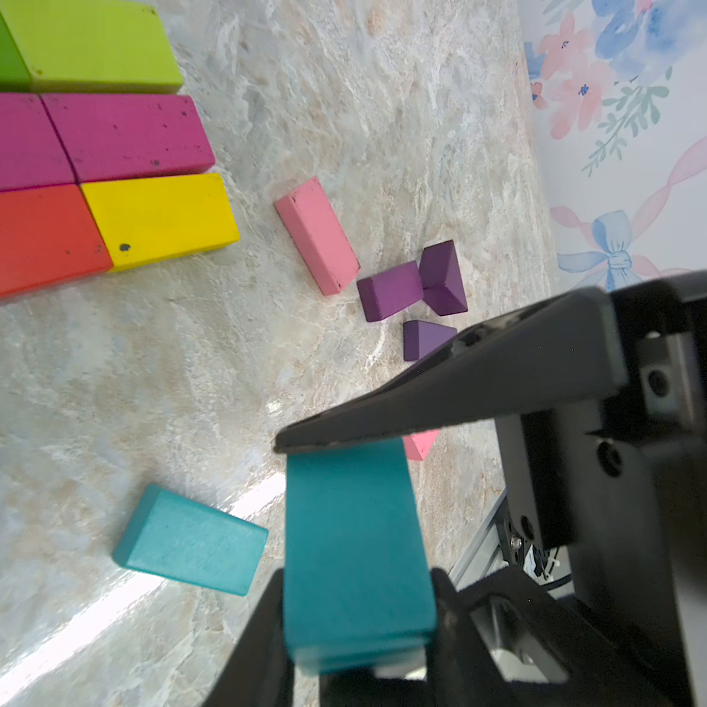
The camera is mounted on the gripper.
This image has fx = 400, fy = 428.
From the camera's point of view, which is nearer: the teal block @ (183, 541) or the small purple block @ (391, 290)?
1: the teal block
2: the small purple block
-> 1
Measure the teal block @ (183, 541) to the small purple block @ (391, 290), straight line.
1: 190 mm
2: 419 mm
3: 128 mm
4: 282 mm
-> 1
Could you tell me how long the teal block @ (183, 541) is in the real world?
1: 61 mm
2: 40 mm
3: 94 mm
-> 1
